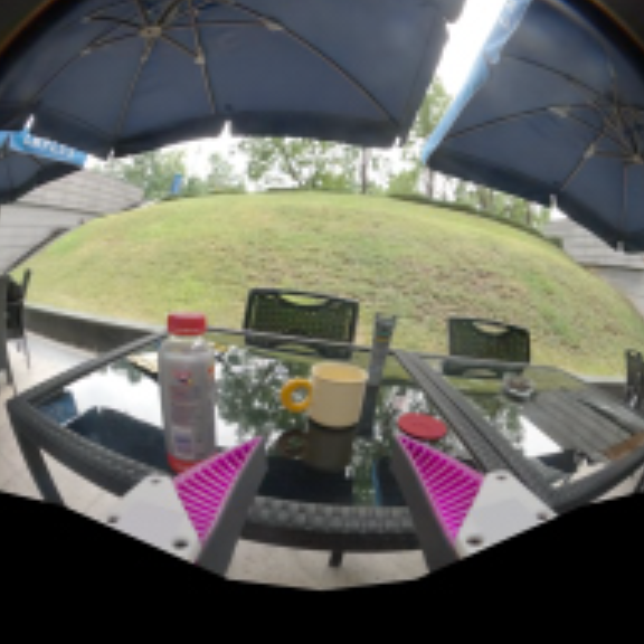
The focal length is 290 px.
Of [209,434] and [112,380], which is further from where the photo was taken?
[112,380]

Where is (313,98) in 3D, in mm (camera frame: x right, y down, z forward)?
(-55, -1450, 1493)

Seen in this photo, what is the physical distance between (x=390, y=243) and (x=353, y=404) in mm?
4062

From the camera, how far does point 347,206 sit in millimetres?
4533

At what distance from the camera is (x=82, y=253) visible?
12.536 feet

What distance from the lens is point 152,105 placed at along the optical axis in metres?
1.438

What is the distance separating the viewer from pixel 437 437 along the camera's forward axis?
1.373ft

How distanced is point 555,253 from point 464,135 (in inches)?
187.03

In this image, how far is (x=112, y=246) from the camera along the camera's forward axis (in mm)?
3911

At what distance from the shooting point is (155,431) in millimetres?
339

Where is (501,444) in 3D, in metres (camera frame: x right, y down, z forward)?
(0.300, 0.204, 0.391)

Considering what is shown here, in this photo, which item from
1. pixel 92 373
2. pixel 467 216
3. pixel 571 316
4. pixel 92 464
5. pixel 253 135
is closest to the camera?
pixel 92 464

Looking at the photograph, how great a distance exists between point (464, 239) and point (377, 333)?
4.525 meters

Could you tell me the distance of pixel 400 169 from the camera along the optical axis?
4354 millimetres

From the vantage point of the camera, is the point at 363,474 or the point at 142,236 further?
the point at 142,236

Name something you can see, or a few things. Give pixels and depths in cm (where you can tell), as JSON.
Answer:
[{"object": "glass-topped patio table", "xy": [98, 380]}, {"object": "clear plastic bottle", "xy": [189, 390]}, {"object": "grassy slope", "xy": [316, 246], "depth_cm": 404.2}, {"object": "yellow mug", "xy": [333, 394], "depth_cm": 42.0}]

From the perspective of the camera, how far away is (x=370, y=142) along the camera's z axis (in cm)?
168.1

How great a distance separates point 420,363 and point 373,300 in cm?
272.0
